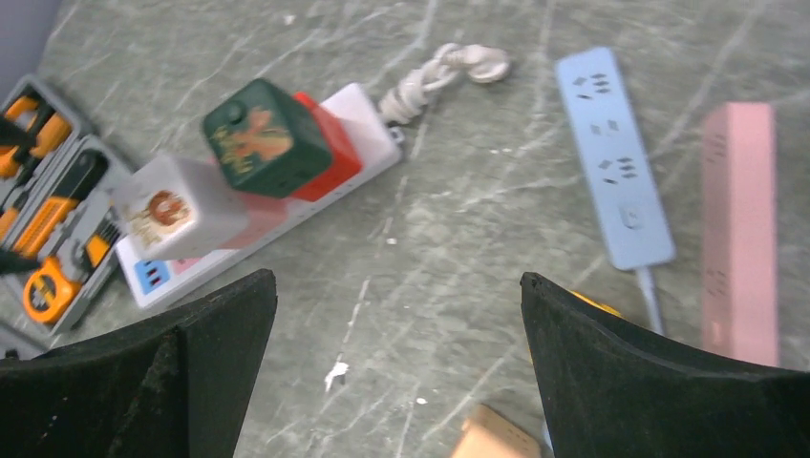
1. gap between jaw tips and the power strip at (740, 310)?
[a] 56 centimetres
[b] 26 centimetres
b
